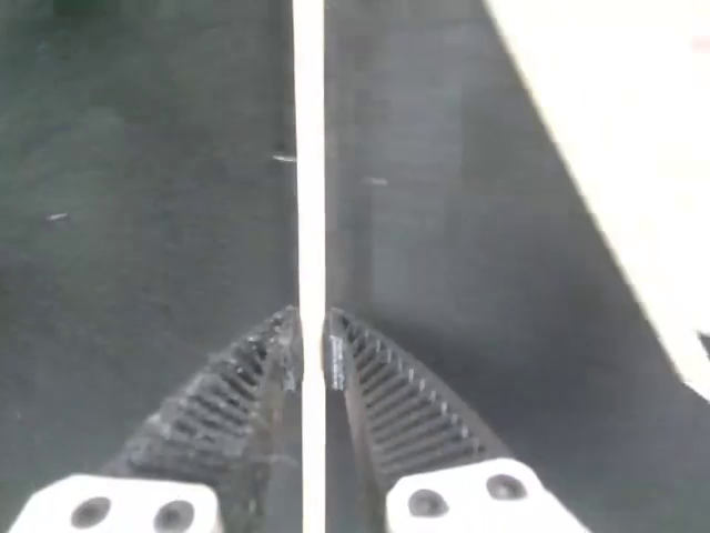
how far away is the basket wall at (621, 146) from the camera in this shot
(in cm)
13.8 centimetres
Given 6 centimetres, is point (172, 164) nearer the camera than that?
no
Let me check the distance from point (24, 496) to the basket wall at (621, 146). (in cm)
20.1 centimetres
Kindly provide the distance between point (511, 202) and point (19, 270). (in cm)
13.7 centimetres
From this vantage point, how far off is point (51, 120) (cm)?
13.1 centimetres
